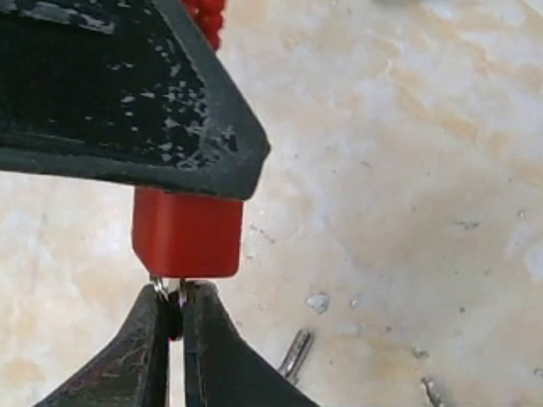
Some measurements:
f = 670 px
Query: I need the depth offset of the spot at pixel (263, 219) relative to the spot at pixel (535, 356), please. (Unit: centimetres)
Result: 4.2 cm
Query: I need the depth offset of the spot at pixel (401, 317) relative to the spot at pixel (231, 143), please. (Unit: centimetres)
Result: 15.4 cm
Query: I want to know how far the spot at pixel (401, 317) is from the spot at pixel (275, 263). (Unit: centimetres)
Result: 5.5 cm
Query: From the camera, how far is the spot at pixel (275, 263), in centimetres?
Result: 28.3 cm
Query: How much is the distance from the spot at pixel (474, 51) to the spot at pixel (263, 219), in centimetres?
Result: 11.4 cm
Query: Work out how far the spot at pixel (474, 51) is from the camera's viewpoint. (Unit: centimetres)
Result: 29.1 cm
